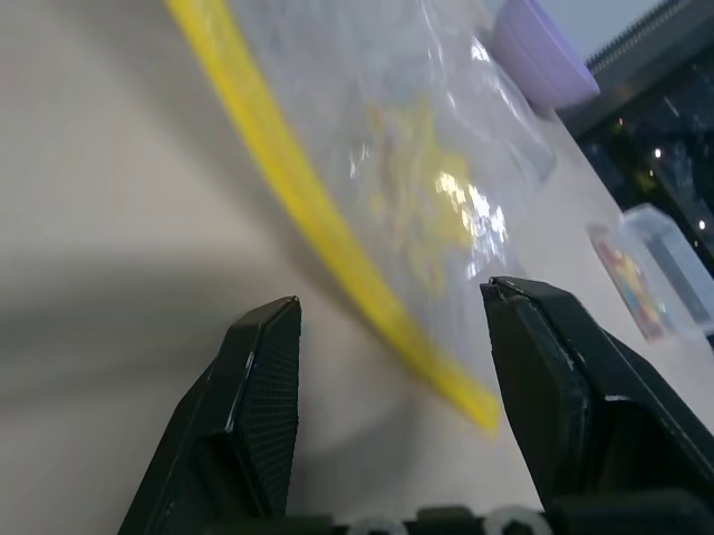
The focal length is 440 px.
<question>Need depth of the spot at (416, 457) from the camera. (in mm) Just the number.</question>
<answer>109</answer>
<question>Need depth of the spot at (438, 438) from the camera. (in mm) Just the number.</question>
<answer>116</answer>
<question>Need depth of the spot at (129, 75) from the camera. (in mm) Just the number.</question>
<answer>103</answer>
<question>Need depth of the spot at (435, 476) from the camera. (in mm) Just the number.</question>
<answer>110</answer>
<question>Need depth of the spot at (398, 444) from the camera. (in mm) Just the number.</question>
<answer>107</answer>
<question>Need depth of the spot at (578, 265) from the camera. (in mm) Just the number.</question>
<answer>279</answer>
